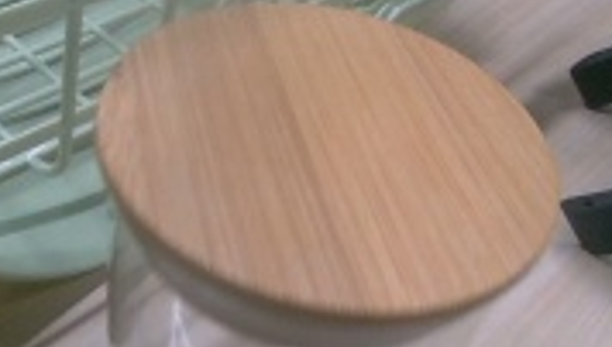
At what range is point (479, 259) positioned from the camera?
0.329ft

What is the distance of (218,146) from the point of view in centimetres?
10.6

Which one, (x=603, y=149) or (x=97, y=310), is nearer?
(x=97, y=310)

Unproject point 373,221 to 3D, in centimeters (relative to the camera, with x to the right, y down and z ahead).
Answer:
(0.9, 0.6, 10.2)

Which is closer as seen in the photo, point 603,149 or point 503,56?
point 603,149

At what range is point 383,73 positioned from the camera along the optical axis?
0.419 ft

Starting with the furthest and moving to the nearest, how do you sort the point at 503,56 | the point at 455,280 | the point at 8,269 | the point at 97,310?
the point at 503,56
the point at 97,310
the point at 8,269
the point at 455,280

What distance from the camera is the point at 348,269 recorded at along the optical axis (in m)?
0.09

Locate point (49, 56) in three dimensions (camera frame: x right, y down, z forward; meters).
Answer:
(-0.107, -0.049, 0.299)

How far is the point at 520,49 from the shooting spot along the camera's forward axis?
0.38 meters

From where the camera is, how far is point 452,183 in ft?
0.36

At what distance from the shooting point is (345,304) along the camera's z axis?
0.09 meters

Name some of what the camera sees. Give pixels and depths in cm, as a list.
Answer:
- round wooden lid (328, 166): 10.7 cm

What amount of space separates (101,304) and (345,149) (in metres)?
0.15

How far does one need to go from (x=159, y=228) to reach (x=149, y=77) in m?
0.03

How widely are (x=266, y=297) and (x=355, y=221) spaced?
0.72 inches

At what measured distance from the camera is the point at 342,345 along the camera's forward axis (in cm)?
9.6
